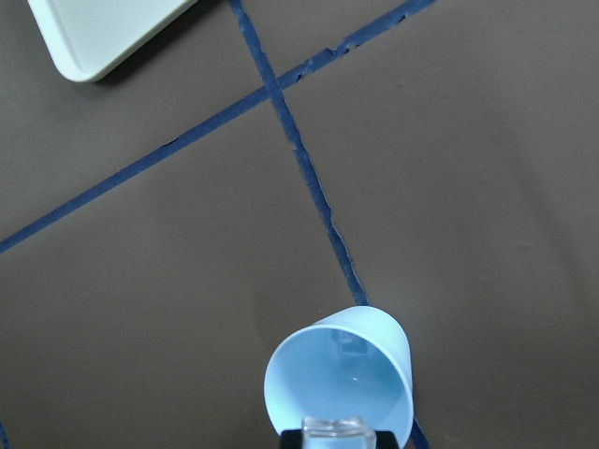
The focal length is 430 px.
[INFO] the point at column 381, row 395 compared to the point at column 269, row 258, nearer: the point at column 381, row 395
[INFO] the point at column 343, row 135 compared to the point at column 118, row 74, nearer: the point at column 343, row 135
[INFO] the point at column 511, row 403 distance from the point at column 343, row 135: 7.9in
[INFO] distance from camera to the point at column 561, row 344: 10.0in
